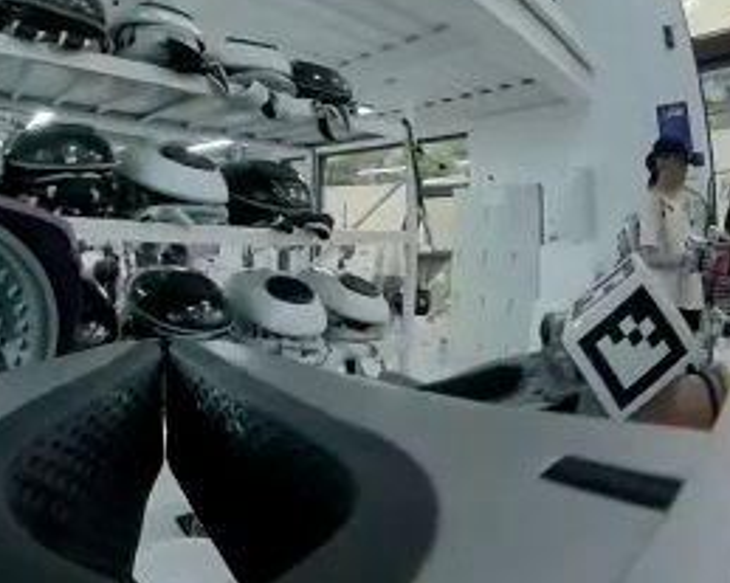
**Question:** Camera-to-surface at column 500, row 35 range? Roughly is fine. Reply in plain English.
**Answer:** Estimated at 9 feet.

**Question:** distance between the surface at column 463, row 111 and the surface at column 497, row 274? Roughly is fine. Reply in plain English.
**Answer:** Best guess: 6 feet.

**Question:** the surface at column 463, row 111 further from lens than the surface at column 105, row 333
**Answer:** Yes.

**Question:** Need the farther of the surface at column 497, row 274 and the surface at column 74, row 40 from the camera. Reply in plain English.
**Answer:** The surface at column 497, row 274.

